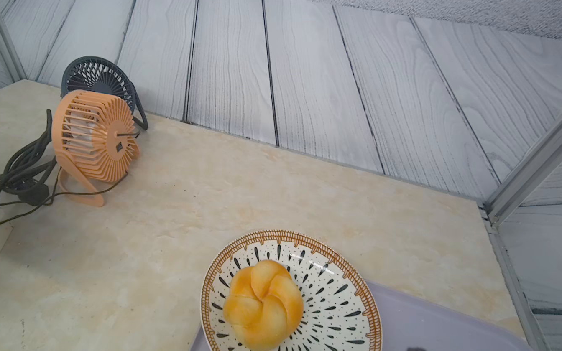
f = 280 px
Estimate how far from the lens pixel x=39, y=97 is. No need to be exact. I'd say 23 inches.
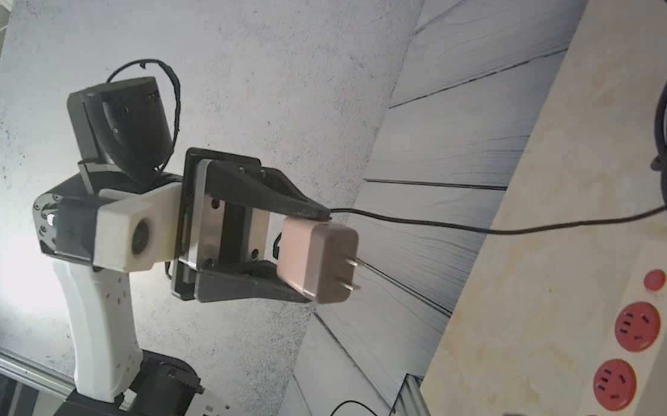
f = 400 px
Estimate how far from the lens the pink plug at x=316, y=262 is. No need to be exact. I'd say 8 inches.
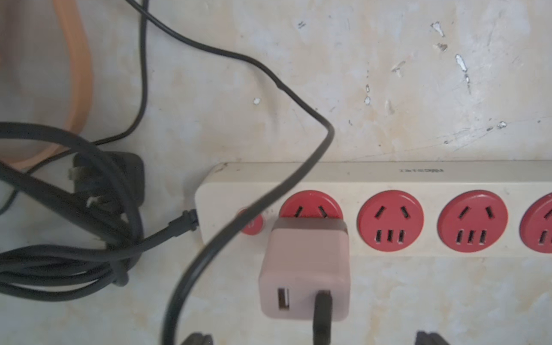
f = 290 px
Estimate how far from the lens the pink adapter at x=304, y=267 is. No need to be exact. I'd say 5 inches.
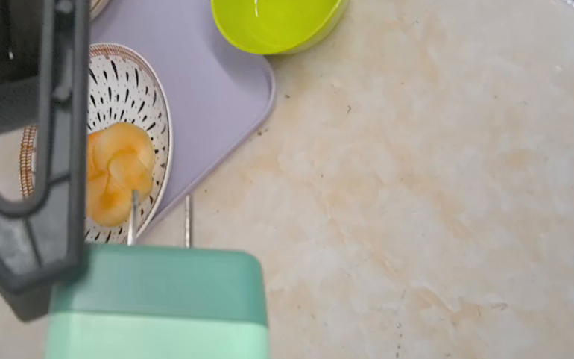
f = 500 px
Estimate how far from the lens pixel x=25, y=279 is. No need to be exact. I'd say 3 inches.
